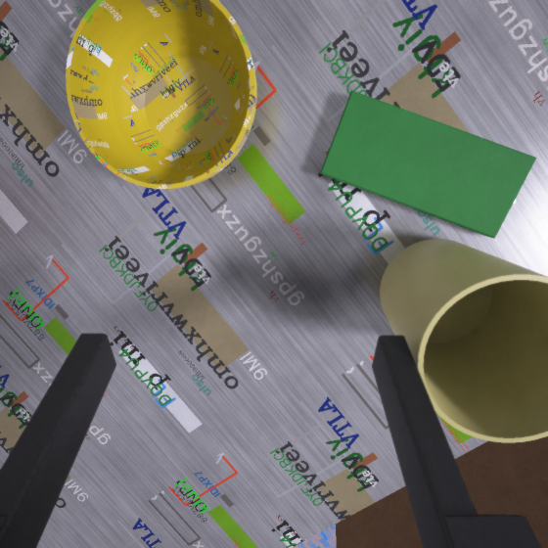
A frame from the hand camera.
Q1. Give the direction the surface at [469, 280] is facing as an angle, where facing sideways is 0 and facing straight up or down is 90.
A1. 0 deg

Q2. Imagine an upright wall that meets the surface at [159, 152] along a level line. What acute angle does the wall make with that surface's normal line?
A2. 48 deg

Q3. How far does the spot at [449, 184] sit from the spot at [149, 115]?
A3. 17.3 cm

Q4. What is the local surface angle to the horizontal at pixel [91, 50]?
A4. 81 deg

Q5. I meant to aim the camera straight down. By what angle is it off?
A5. 14 deg

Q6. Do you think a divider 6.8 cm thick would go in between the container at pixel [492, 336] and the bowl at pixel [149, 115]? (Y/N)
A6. Y

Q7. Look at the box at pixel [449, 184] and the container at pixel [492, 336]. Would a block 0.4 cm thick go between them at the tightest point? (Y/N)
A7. Y

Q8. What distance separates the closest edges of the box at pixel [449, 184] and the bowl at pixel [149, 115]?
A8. 4.4 cm

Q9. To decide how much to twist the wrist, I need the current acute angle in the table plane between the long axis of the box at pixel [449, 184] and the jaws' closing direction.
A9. 20 deg

